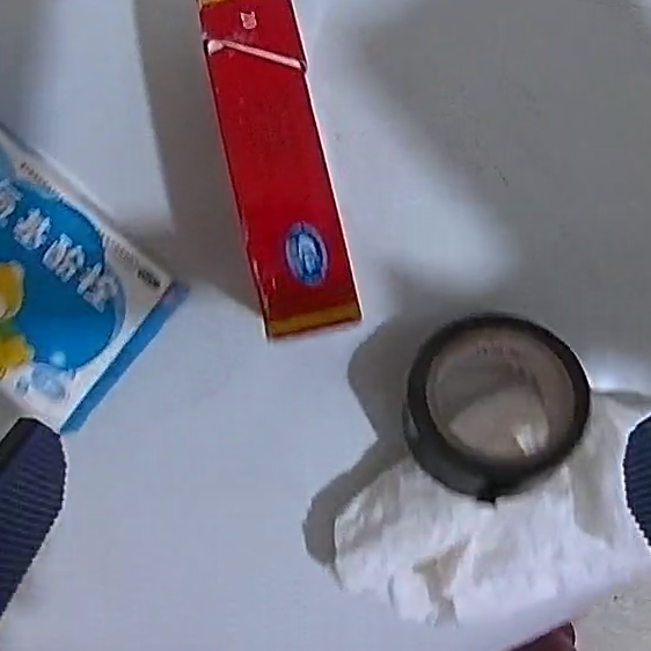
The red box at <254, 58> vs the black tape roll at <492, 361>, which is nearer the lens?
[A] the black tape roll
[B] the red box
[B] the red box
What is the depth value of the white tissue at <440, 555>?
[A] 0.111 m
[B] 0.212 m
[B] 0.212 m
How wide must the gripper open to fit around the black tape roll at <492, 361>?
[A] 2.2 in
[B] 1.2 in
[A] 2.2 in
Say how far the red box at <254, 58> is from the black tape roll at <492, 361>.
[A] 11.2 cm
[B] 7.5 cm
[A] 11.2 cm
